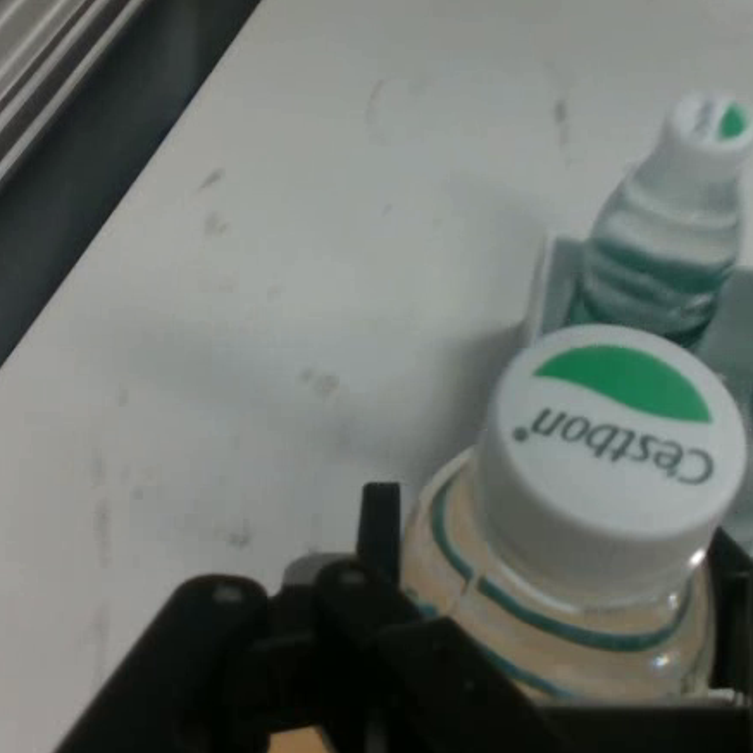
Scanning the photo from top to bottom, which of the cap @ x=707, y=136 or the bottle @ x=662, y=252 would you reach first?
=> the cap
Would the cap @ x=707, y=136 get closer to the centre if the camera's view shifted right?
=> yes
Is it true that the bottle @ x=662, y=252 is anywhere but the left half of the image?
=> yes
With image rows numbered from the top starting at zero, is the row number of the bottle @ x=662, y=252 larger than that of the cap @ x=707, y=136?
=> yes
